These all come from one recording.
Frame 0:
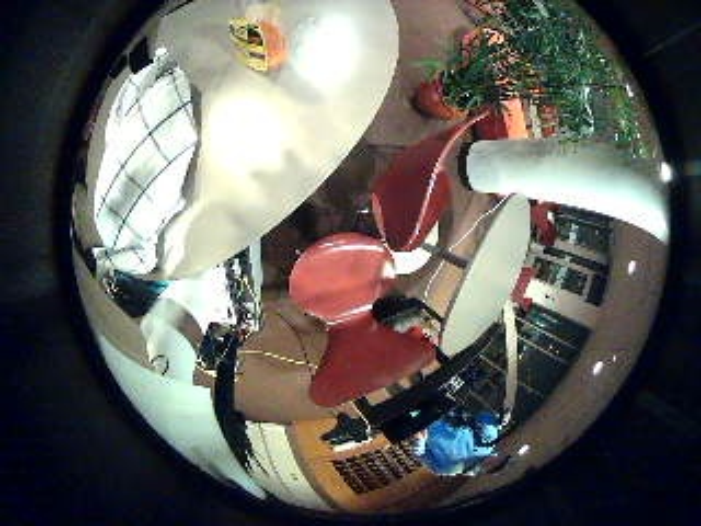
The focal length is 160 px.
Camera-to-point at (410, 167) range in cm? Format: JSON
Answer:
{"estimate_cm": 41.6}
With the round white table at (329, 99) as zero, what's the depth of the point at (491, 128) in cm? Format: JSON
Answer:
{"estimate_cm": 118.7}
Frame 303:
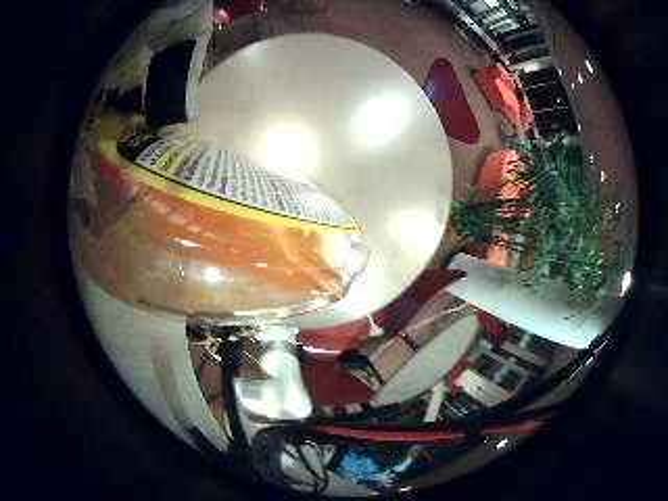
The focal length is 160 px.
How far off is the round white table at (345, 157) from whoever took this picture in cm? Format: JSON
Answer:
{"estimate_cm": 40.4}
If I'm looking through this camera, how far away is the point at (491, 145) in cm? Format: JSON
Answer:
{"estimate_cm": 205.7}
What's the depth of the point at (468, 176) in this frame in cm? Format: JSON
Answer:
{"estimate_cm": 176.0}
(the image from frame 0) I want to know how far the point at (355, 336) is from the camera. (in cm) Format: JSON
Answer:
{"estimate_cm": 61.5}
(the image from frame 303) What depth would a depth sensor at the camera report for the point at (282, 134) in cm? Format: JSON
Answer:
{"estimate_cm": 34.8}
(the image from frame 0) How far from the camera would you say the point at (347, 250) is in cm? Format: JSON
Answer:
{"estimate_cm": 66.7}
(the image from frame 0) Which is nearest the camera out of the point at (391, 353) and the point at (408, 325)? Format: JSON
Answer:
{"estimate": "point at (391, 353)"}
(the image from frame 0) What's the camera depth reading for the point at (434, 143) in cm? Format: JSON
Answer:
{"estimate_cm": 39.4}
